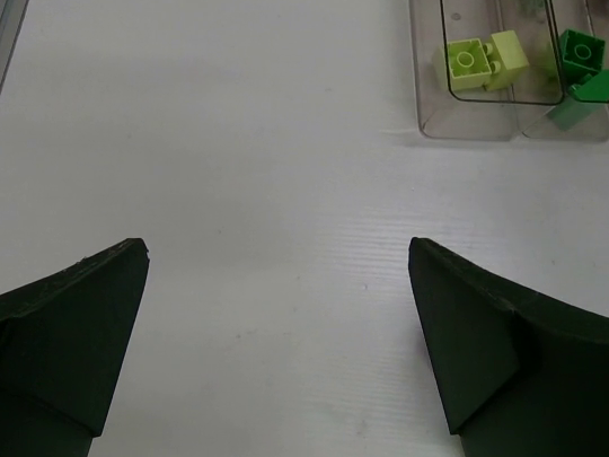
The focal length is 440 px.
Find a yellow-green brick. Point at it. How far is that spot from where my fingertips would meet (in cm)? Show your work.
Where the fingertips would meet: at (274, 247), depth ~ 14.9 cm
Yellow-green brick: at (508, 58), depth ~ 32.4 cm
Ahead = object depth - fingertip depth = 32.4 - 14.9 = 17.5 cm
Right of the fingertips ~ 16.6 cm
Down from the fingertips ~ -12.1 cm
Total distance = sqrt(ahead**2 + right**2 + down**2) = sqrt(17.5**2 + 16.6**2 + (-12.1)**2) = 27.0 cm
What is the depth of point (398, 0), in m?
0.37
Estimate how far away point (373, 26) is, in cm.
36.5
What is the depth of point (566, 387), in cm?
6.5
